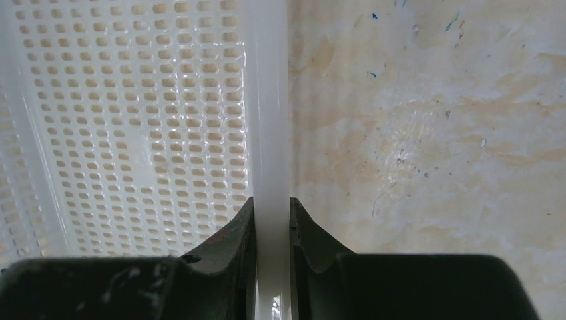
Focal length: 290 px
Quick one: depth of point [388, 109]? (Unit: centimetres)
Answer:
18.8 centimetres
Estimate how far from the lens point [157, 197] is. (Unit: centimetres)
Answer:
23.8 centimetres
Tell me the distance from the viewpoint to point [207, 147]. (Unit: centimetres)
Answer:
21.6 centimetres
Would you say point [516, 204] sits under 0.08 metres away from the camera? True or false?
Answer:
false
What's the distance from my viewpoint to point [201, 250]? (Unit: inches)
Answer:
3.2 inches
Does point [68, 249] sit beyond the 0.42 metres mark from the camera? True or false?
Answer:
false
